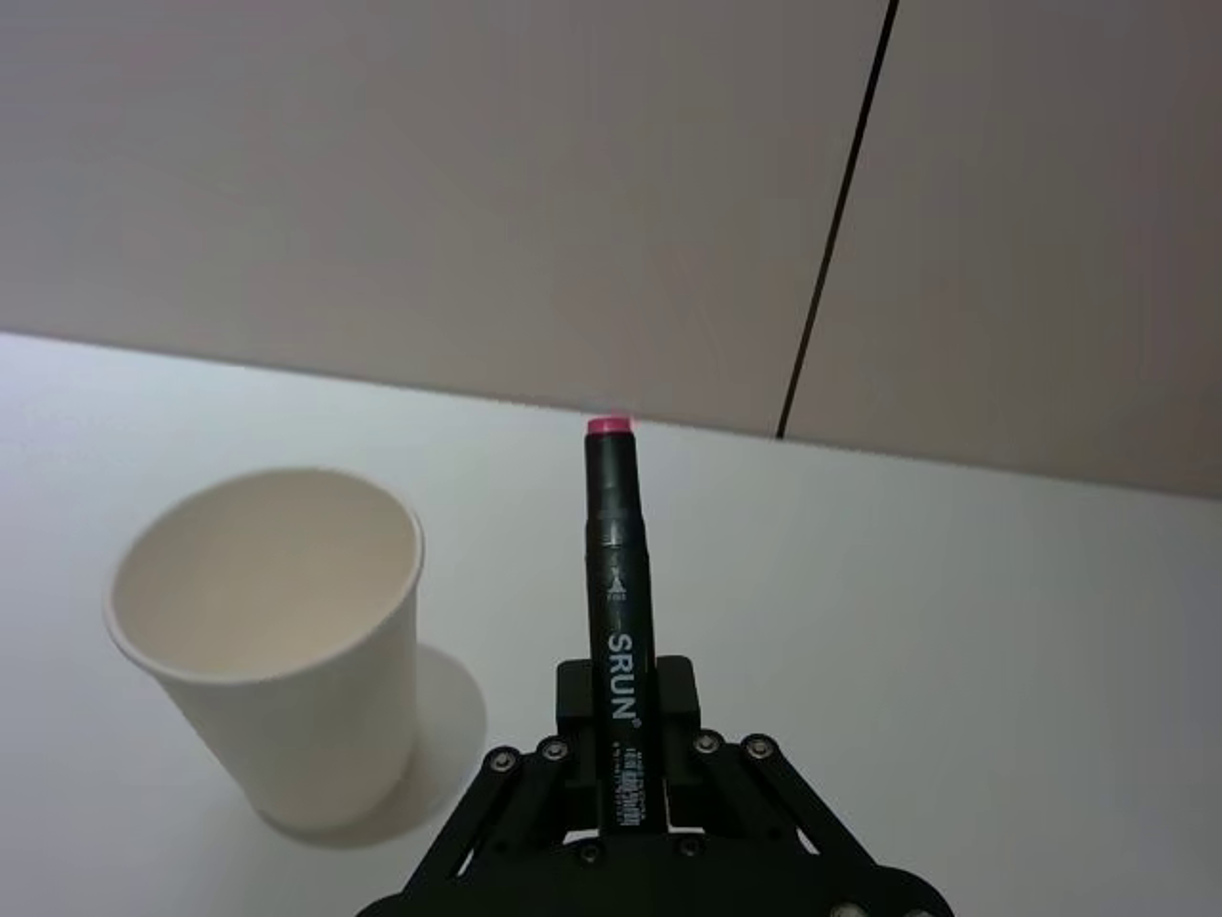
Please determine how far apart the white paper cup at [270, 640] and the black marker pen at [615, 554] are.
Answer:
17.6 cm
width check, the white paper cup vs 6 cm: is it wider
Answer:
yes
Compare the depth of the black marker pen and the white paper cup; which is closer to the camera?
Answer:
the black marker pen
